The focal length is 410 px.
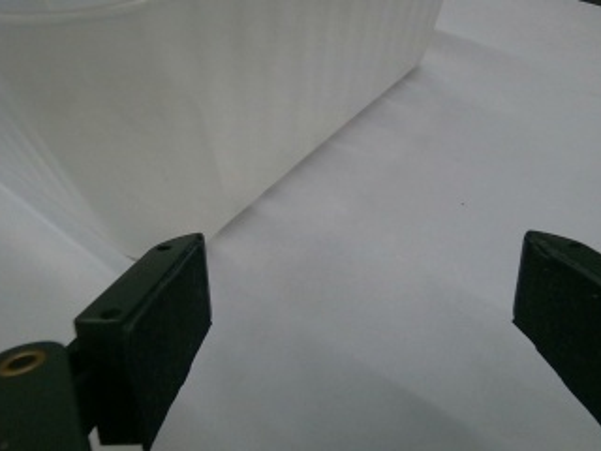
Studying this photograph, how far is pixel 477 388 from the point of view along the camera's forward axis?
0.419ft

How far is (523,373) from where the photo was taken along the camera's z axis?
131 mm

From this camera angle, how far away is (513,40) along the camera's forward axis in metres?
0.292

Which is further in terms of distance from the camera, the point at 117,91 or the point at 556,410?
the point at 556,410

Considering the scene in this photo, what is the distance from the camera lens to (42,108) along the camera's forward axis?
0.095 m

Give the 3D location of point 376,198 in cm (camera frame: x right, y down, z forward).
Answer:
(3.5, -1.2, 18.3)

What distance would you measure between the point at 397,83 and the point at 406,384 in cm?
18.5

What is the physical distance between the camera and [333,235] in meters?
0.169

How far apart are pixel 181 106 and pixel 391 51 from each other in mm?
136

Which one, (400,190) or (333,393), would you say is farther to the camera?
(400,190)

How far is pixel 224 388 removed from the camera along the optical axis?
12.8cm

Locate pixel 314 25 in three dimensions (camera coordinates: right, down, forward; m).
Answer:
(0.005, -0.070, 0.142)

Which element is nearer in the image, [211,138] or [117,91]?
[117,91]

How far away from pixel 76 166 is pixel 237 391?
80 millimetres

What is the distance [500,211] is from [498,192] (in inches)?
0.49

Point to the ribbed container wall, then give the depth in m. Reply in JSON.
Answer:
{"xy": [211, 104], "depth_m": 0.123}

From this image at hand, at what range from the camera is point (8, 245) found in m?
0.163

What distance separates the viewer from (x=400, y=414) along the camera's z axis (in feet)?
0.403
